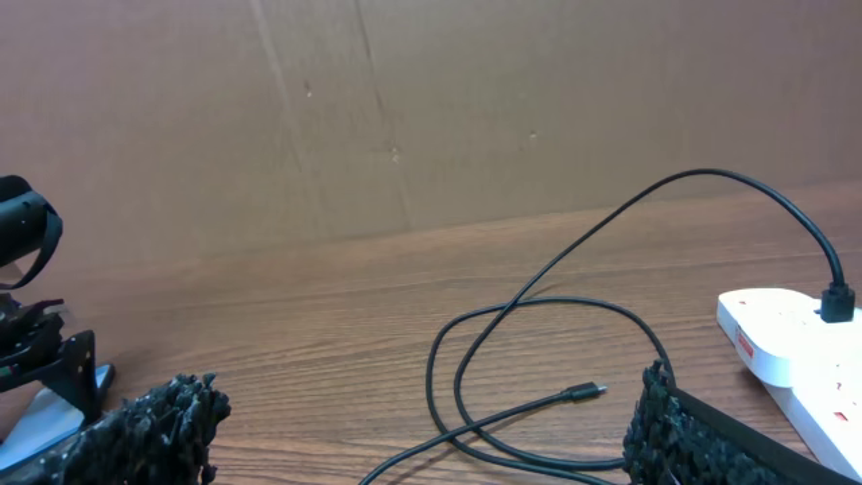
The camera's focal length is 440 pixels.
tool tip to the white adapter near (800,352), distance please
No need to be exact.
11 inches
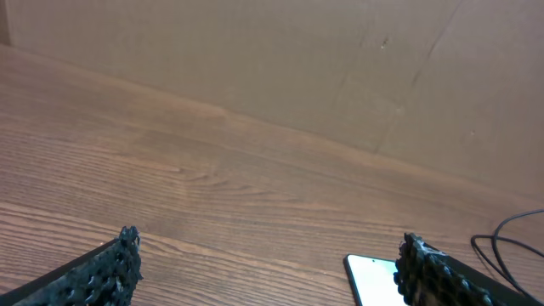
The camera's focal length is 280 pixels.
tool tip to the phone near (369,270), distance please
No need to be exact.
11 inches
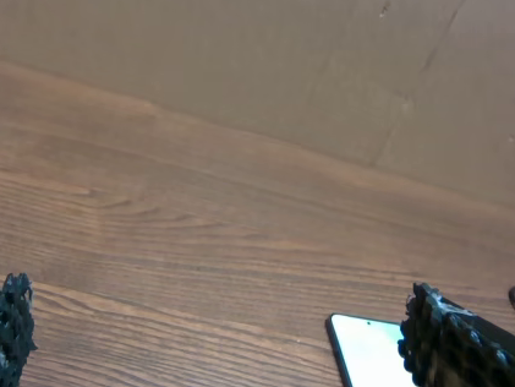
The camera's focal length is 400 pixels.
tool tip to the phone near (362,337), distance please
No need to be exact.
11 inches
